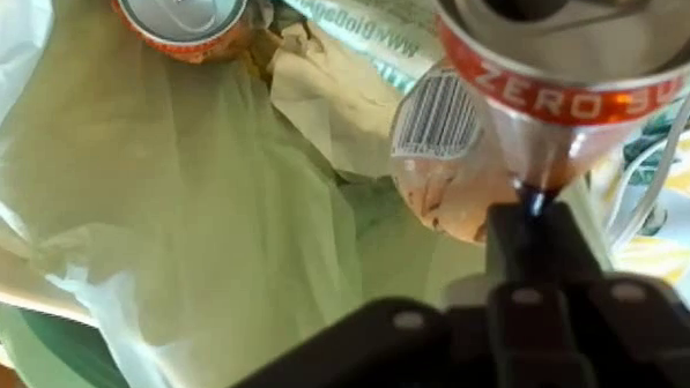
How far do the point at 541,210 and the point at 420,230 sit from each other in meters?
0.31

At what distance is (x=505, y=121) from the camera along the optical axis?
0.14 meters

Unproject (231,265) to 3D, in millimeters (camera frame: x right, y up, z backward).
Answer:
(-54, -34, -411)

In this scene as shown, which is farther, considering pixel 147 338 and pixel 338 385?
pixel 147 338

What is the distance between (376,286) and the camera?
0.45 metres

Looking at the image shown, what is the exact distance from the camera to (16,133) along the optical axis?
0.35m

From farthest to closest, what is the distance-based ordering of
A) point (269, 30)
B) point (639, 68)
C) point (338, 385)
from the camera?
point (269, 30), point (639, 68), point (338, 385)

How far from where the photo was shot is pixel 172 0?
35.0 centimetres

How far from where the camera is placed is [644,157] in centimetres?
53.0

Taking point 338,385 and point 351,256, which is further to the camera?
point 351,256

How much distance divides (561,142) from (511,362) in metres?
0.05

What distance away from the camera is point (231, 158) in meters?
0.45

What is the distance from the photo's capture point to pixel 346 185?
1.662 feet

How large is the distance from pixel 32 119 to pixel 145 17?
64mm

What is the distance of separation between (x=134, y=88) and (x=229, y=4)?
3.85 inches

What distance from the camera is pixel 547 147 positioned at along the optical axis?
14.2 centimetres

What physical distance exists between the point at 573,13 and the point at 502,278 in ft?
0.15

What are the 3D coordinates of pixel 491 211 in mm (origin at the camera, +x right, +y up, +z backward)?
(28, -3, -163)

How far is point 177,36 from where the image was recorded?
1.165 feet

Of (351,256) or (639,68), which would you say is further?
(351,256)

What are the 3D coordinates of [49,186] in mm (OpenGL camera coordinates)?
(-126, 4, -370)

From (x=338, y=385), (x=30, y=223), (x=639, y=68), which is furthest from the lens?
(x=30, y=223)

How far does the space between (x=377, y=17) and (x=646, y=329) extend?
0.19 m
